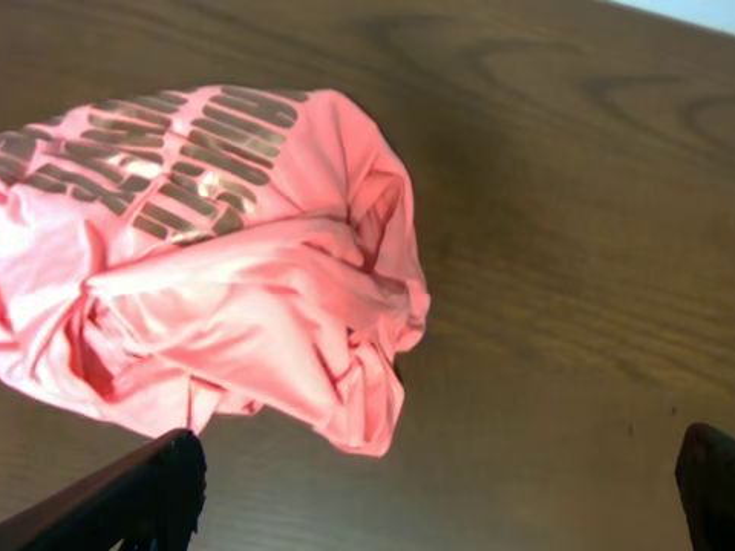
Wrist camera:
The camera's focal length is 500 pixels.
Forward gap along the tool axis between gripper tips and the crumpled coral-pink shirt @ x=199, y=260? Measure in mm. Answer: 208 mm
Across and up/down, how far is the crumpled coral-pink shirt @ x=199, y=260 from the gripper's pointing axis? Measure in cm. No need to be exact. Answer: Left 14 cm, down 5 cm
